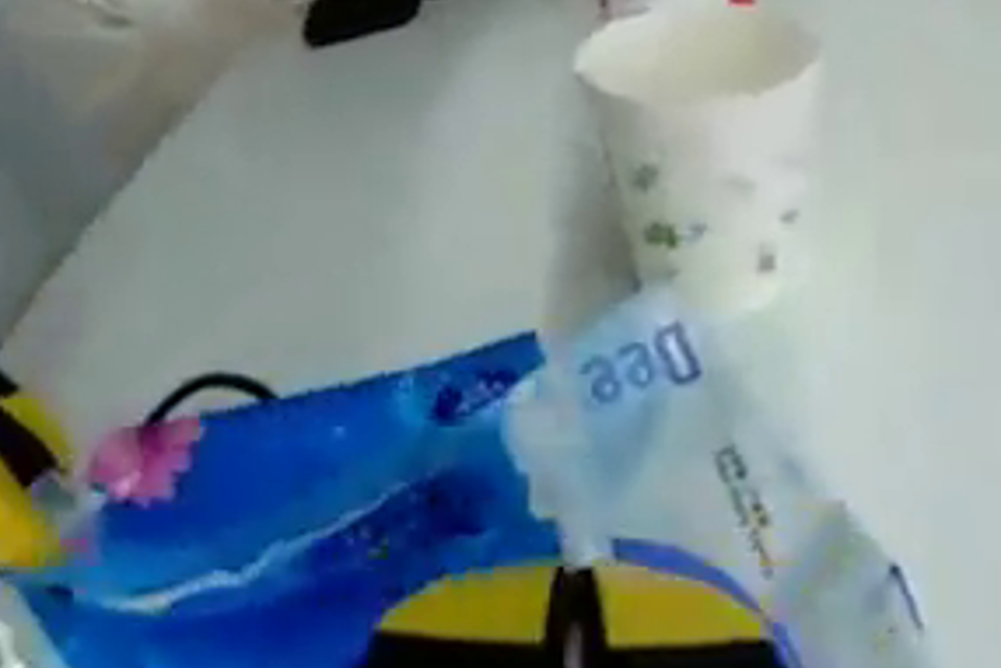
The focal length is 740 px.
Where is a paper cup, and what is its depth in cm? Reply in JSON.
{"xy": [694, 194], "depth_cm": 19.7}
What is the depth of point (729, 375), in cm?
18.3
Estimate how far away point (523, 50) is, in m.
0.45
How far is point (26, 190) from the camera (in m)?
0.64
